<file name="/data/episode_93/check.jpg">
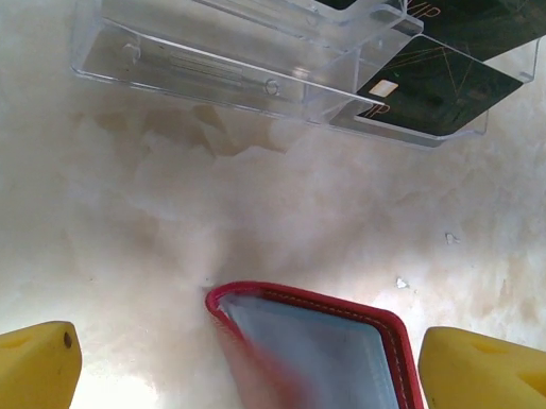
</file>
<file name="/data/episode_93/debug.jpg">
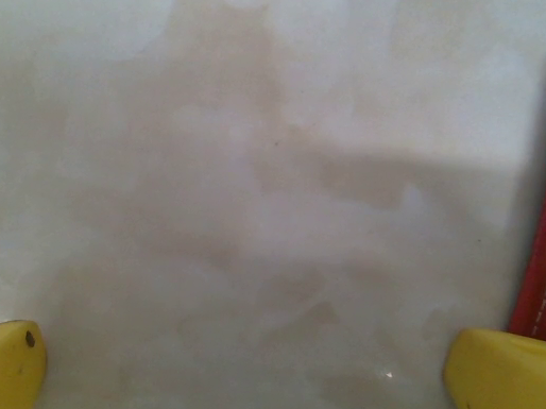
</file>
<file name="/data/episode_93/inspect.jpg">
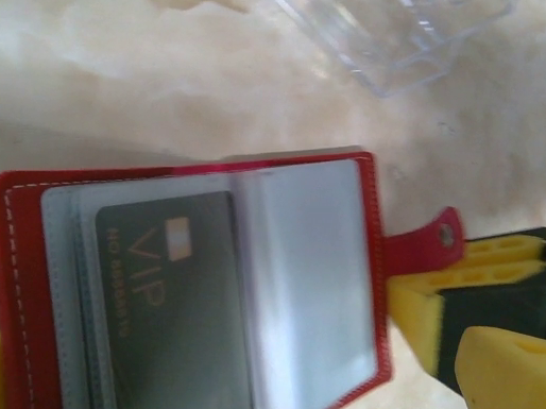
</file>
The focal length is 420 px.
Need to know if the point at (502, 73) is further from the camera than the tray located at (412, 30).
Yes.
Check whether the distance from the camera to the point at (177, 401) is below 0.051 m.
No.
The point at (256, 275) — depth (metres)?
Roughly 0.14 m.
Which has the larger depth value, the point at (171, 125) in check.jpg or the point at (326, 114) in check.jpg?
The point at (326, 114) in check.jpg.
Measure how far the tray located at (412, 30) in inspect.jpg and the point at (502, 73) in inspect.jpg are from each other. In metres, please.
Roughly 0.10 m.
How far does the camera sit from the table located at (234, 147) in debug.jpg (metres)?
Roughly 0.09 m.
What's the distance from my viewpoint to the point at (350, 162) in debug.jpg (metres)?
Roughly 0.09 m.
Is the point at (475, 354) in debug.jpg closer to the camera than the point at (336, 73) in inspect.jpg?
Yes.
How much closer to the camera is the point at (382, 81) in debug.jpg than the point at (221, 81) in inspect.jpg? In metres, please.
0.06 m.
